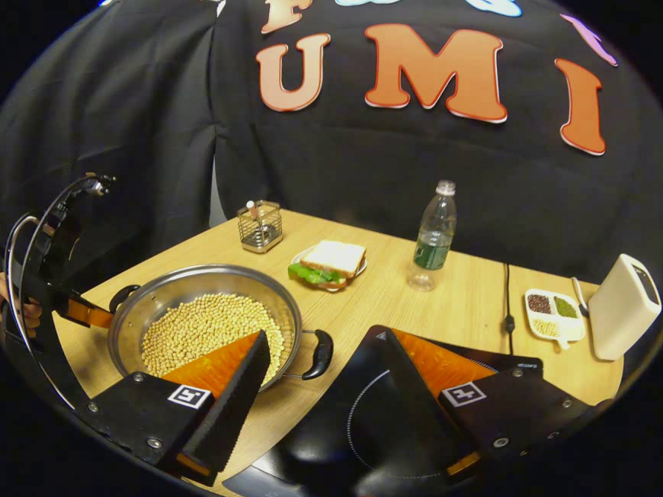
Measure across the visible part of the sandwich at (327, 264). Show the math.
True size ≈ 10.5 cm
Edges: (300, 260), (358, 269)
Apparent size = √((358 − 300)² + (269 − 260)²) = 59 px
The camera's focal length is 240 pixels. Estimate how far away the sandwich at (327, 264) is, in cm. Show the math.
Depth = focal length × true size ÷ apparent size = 240 × 10.5 ÷ 59 = 42.7 cm
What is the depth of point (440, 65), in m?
0.40
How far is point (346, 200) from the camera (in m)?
0.73
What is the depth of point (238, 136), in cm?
76.7
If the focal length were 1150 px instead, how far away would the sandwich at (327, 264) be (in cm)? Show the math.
Depth = focal length × true size ÷ apparent size = 1150 × 10.5 ÷ 59 = 204.7 cm
